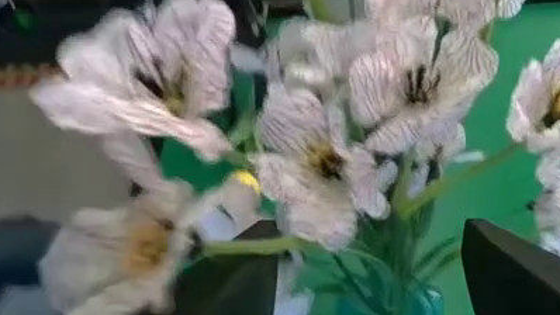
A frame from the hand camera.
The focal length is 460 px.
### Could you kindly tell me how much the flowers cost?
I can't tell what the flowers cost from this photo.

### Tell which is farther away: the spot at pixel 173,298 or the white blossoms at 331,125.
The white blossoms at 331,125

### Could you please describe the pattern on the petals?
Thin, wrinkled-looking lines

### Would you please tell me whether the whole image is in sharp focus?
No, the image is somewhat soft, and the flowers on the left are especially blurry.

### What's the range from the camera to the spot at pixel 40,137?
167.1 cm

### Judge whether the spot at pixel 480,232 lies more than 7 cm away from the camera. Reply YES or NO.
YES

